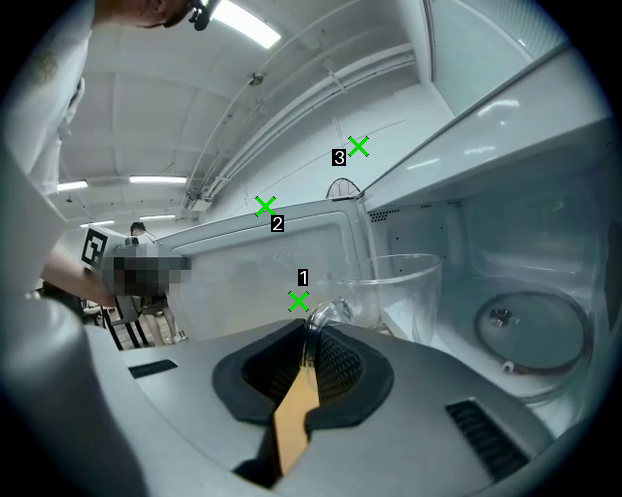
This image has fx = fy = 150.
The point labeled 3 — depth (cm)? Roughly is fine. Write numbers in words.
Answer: One hundred sixty-seven centimetres
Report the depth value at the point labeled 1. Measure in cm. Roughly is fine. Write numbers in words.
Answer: Twenty-two centimetres
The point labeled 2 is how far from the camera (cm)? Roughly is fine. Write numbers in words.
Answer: Two hundred eighty-nine centimetres
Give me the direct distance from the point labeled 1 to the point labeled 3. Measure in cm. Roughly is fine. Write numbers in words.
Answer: Two hundred eleven centimetres
